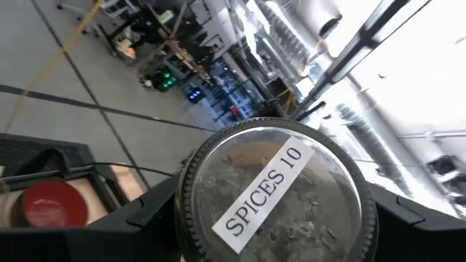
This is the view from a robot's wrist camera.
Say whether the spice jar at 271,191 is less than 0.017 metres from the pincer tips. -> no
